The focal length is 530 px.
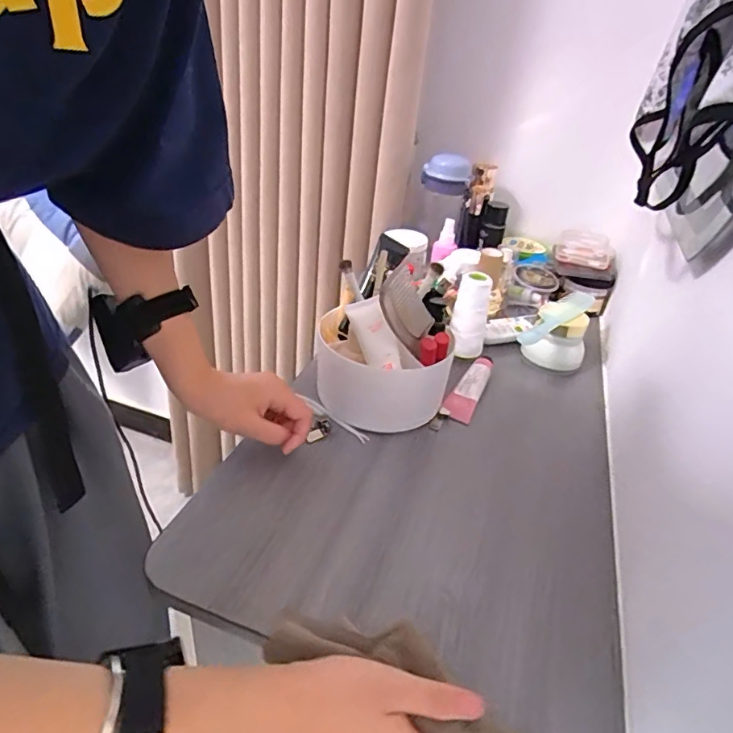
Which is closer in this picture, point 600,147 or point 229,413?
point 229,413

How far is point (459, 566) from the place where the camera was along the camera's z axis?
1.415 ft

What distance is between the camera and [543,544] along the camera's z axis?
455 millimetres

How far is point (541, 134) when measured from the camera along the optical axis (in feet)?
2.807

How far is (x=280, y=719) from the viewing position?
292 mm

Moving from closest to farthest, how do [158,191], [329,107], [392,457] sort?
[158,191] → [392,457] → [329,107]

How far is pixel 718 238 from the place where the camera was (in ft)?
1.338

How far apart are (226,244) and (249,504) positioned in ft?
2.212

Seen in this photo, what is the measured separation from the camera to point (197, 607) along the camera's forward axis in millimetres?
379

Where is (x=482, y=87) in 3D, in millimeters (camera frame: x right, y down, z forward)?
(205, -493, 933)

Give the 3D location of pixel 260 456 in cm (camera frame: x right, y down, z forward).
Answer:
(-10.3, 8.7, 51.3)

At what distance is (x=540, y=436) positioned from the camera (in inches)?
22.85

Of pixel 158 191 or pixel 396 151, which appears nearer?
pixel 158 191

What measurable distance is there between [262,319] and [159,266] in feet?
1.918

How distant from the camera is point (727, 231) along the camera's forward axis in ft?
1.298

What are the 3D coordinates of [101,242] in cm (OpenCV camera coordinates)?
(-21.3, -10.0, 42.6)

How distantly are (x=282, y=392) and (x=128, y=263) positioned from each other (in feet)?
0.546

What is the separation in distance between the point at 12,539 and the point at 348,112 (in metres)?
0.717

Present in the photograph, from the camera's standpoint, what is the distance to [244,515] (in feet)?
1.469

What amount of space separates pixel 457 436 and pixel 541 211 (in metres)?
0.521

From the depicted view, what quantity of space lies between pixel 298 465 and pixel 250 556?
0.357 feet

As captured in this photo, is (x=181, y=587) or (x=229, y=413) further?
(x=229, y=413)

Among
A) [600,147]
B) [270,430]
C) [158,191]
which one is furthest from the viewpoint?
[600,147]
